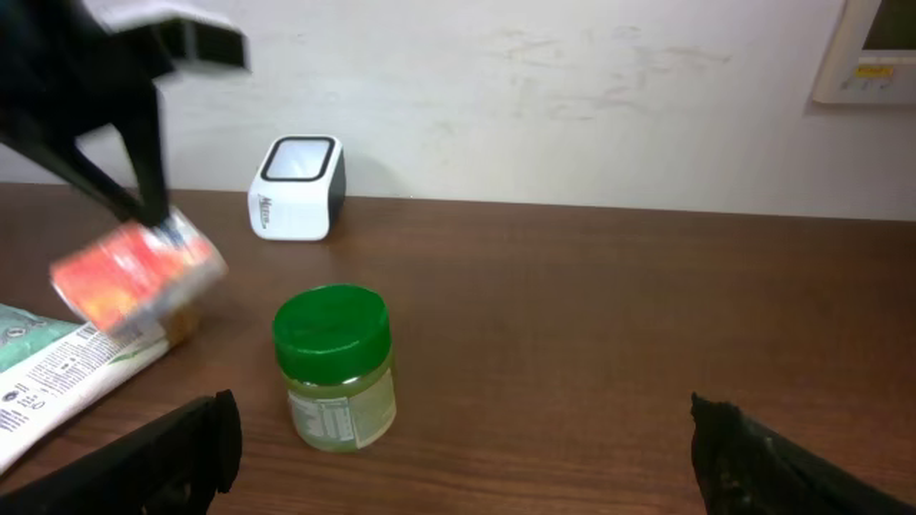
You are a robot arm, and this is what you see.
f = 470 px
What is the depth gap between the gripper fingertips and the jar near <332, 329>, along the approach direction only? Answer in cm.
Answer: Depth-wise, along the approach, the jar near <332, 329> lies in front of the fingers by 14.6 centimetres.
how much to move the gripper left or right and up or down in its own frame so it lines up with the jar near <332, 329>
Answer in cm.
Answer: The in-plane displacement from the gripper axis to the jar near <332, 329> amounts to 6.8 centimetres left and 7.4 centimetres down.
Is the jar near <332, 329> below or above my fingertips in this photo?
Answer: The jar near <332, 329> appears above the fingertips in the photo.
